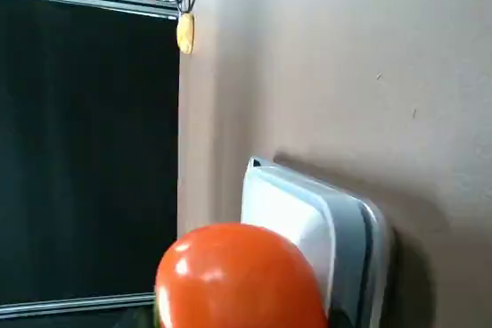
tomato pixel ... column 241, row 322
